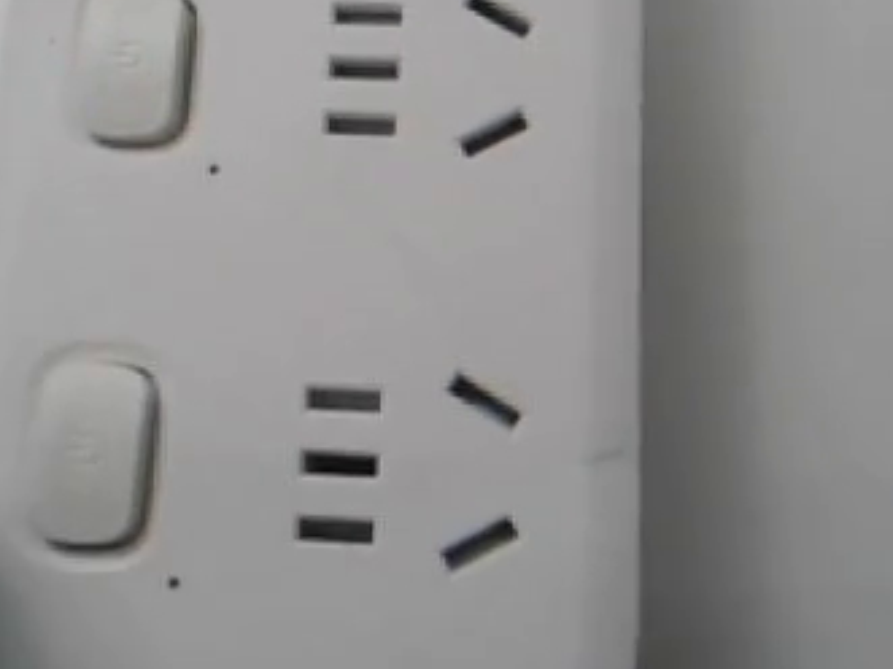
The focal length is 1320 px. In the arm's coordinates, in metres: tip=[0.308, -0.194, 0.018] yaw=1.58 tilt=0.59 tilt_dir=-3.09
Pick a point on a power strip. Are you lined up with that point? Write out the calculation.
Power strip: pixel (335, 225)
Going straight down, the gripper lands at: (401, 542)
Error right in the picture ≈ -0.006 m
Error up in the picture ≈ 0.028 m
Picture right, in the arm's axes = (cos(yaw), sin(yaw)) = (cos(1.58), sin(1.58)) = (-0.009, 1.000)
Picture up, in the arm's axes = (-sin(yaw), cos(yaw)) = (-1.000, -0.009)
Move = error right * picture right + error up * picture up = -0.006 * (-0.009, 1.000) + 0.028 * (-1.000, -0.009) = (-0.028, -0.006) m
New position = tip + move = (0.308, -0.194) + (-0.028, -0.006) = (0.280, -0.200) m
Length of the move = sqrt((-0.028)^2 + (-0.006)^2) = 0.029 m
Lined up (within 0.02 m)? 0.029 >= 0.02, so no
